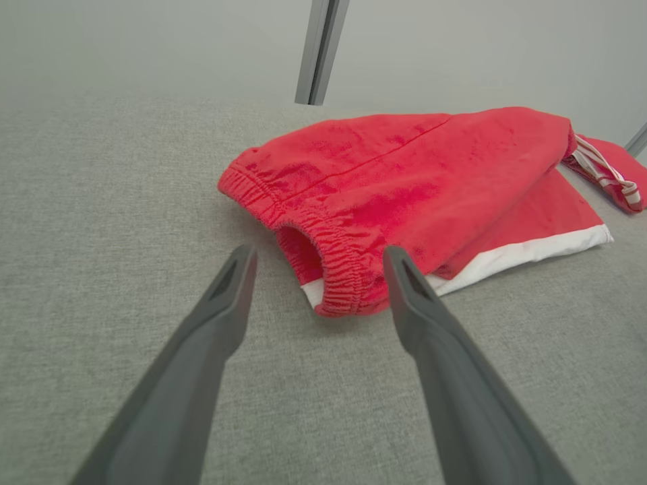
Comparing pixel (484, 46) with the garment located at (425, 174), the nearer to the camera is the garment located at (425, 174).
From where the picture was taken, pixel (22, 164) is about 208 millimetres away.
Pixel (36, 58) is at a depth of 519 millimetres.
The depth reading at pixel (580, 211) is 275 millimetres.
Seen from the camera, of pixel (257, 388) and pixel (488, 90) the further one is pixel (488, 90).
